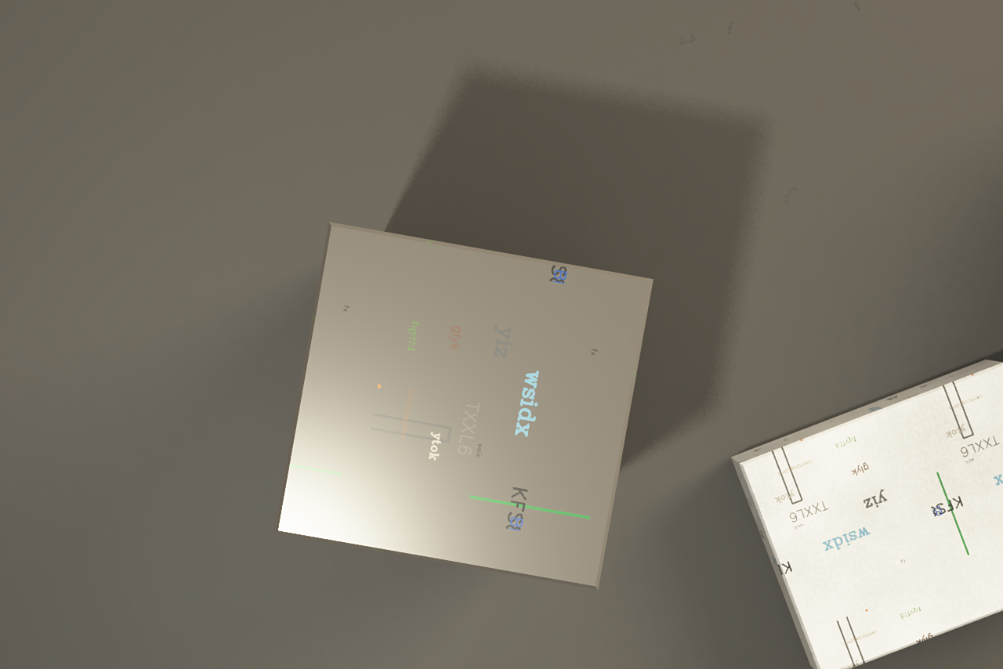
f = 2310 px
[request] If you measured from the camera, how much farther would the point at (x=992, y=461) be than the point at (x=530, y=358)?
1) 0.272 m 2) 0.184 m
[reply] 2
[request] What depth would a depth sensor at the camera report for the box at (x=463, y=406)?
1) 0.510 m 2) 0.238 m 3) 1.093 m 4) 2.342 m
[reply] 1
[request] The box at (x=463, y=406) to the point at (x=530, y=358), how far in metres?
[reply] 0.018 m
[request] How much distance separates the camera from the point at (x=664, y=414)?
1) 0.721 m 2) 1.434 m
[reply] 1
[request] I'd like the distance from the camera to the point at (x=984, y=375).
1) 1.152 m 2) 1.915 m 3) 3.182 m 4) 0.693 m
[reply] 4
